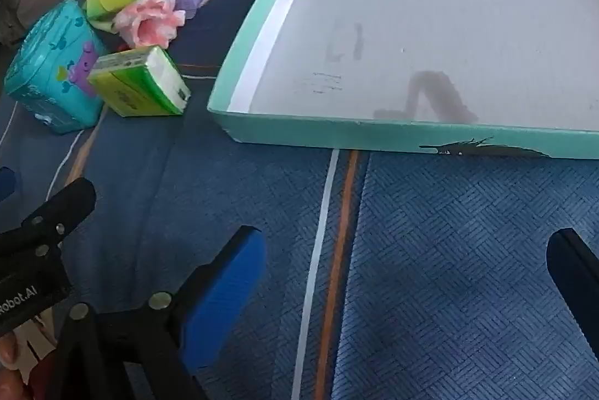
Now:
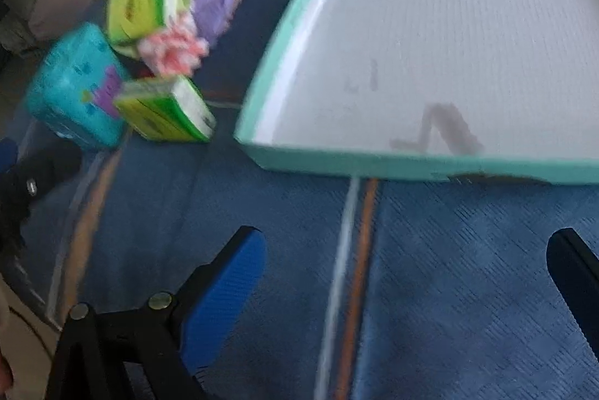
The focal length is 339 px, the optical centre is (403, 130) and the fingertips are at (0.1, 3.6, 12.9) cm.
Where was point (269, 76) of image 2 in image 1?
[247, 45]
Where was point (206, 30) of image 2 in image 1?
[186, 2]
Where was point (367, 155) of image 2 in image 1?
[349, 123]
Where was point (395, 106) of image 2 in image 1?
[381, 74]
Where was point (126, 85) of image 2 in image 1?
[102, 59]
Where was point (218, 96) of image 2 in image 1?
[195, 69]
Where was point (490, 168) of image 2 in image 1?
[483, 138]
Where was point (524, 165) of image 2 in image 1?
[521, 135]
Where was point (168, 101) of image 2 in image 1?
[141, 73]
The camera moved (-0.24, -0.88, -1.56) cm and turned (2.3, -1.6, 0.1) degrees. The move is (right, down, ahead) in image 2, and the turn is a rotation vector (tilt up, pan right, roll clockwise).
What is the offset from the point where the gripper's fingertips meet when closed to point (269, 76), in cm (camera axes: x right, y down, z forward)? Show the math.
Match in image 1: (247, 45)
Lens distortion: too large to triangulate
Depth by eye ≈ 19.2 cm
Right of the camera ≈ -8.2 cm
Down from the camera ≈ -3.3 cm
From the fingertips = (right, down, depth) − fingertips = (-8.2, -3.3, 19.2) − (0.1, 3.6, 12.9) = (-8.3, -6.9, 6.3) cm
Between the fingers? no
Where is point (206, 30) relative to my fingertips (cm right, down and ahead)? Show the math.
Match in image 1: (186, 2)
Lens distortion: too large to triangulate
Depth by eye ≈ 22.9 cm
Right of the camera ≈ -15.7 cm
Down from the camera ≈ -7.9 cm
From the fingertips = (right, down, depth) − fingertips = (-15.7, -7.9, 22.9) − (0.1, 3.6, 12.9) = (-15.8, -11.5, 10.0) cm
Between the fingers? no
